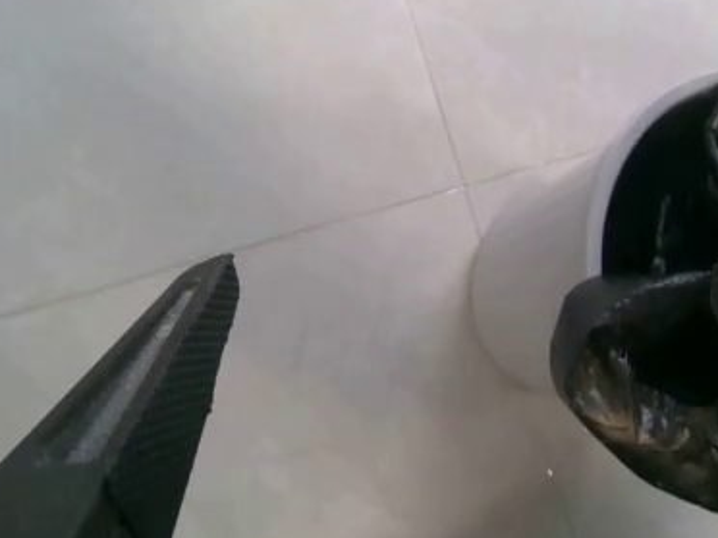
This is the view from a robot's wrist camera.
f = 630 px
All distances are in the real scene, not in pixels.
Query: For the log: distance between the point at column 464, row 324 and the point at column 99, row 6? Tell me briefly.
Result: ~0.382 m
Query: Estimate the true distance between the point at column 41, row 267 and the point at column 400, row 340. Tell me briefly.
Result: Estimated: 0.273 m.
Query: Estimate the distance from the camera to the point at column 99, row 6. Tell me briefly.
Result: 0.514 m from the camera.
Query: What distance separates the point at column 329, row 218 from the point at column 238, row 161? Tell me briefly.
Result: Looks like 0.083 m.
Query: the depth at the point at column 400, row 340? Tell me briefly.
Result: Maybe 0.512 m.
